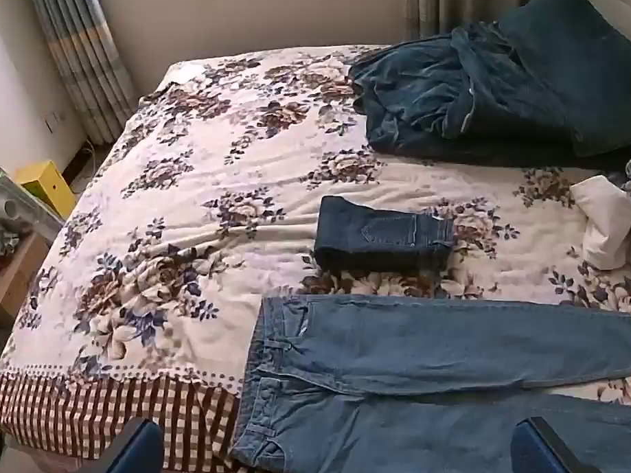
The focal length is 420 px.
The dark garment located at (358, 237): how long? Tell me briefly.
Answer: around 31.7 centimetres
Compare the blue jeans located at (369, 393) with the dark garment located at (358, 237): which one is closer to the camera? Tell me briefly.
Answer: The blue jeans are nearer.
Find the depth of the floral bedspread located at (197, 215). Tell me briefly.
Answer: 116.7 centimetres or so.
